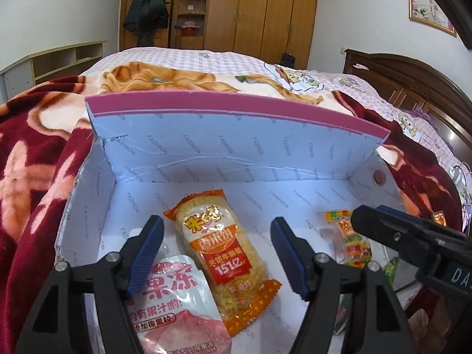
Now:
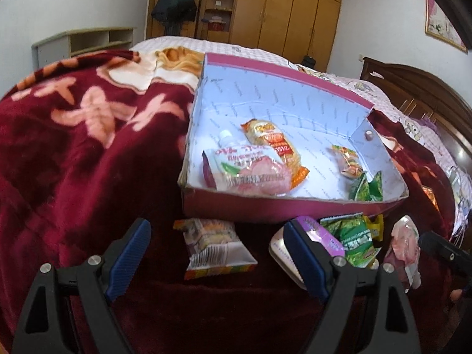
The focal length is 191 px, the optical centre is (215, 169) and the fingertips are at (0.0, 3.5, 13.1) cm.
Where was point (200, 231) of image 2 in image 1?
out of view
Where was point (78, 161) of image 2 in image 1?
out of view
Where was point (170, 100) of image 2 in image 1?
[71, 172]
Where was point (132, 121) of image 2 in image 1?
[41, 201]
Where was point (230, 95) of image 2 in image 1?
[148, 155]
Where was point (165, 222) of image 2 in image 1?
out of view
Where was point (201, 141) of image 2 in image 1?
[109, 245]
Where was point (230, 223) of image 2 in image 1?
out of view
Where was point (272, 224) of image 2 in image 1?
out of view
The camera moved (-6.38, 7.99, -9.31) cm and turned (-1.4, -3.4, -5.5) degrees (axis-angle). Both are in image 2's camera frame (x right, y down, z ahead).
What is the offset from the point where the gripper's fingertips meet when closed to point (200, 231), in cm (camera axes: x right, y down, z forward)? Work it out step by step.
In image 1: out of view, so can't triangulate
Depth ≈ 12.1 cm
Right of the camera ≈ -1.0 cm
Down from the camera ≈ 4.1 cm
Offset = (right, down, depth) − fingertips = (-1.0, 4.1, 12.1) − (0.0, 3.5, 13.1) = (-1.0, 0.6, -1.0) cm
Is that point where the fingertips would close? yes
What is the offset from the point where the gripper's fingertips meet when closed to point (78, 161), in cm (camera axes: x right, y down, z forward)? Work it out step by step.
In image 1: out of view, so can't triangulate
Depth ≈ 16.9 cm
Right of the camera ≈ -14.9 cm
Down from the camera ≈ -0.8 cm
Offset = (right, down, depth) − fingertips = (-14.9, -0.8, 16.9) − (0.0, 3.5, 13.1) = (-14.9, -4.3, 3.8) cm
Is that point where the fingertips would close? no
